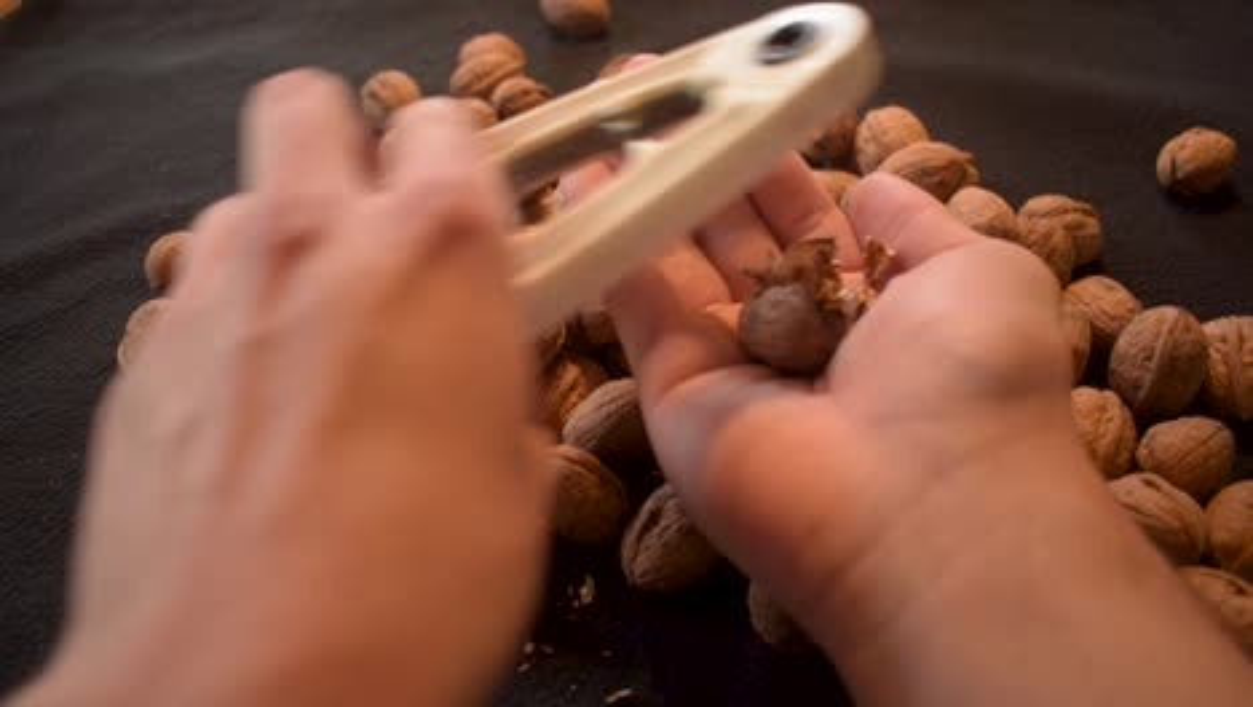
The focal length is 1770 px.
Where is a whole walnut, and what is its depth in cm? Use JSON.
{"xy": [1160, 362], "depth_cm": 56.3}
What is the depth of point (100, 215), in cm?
68.2
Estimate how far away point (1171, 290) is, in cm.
62.0
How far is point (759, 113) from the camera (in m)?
0.445
